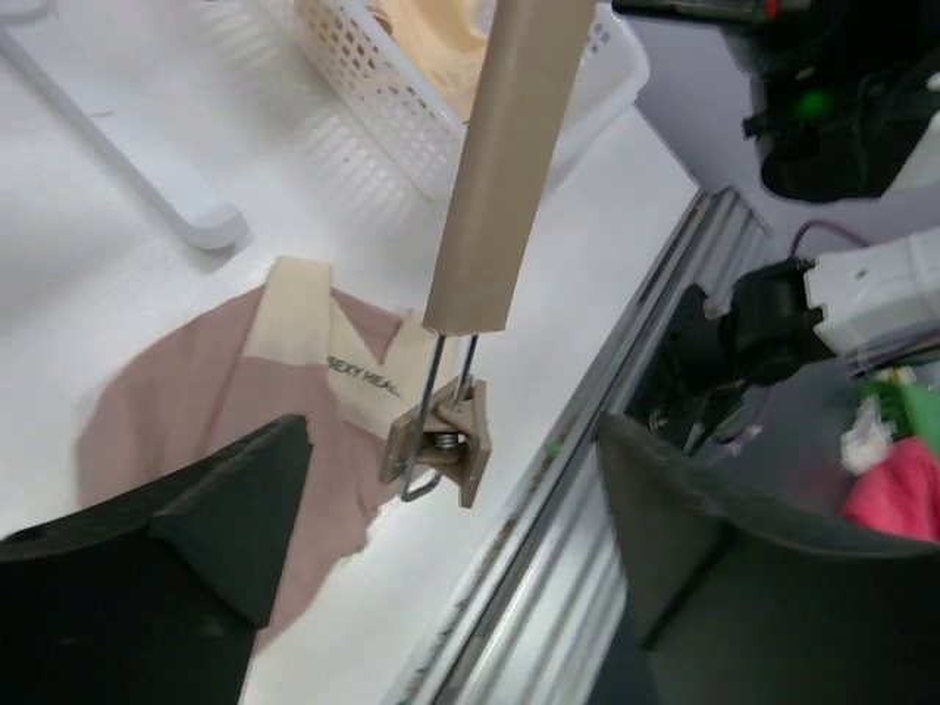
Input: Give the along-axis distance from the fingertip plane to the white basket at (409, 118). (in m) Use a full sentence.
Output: Only counting the approach direction, the white basket is forward of the fingertip plane by 0.288 m.
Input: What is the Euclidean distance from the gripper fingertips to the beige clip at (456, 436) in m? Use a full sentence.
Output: Distance from the claw tips to the beige clip at (456, 436) is estimated at 0.030 m.
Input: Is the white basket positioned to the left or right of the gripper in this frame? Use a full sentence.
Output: In the photo, the white basket is found to the left of the gripper.
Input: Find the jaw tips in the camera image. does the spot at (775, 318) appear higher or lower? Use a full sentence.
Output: In the camera image, the spot at (775, 318) appears higher than the jaw tips.
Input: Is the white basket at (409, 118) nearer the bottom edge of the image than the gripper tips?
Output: No.
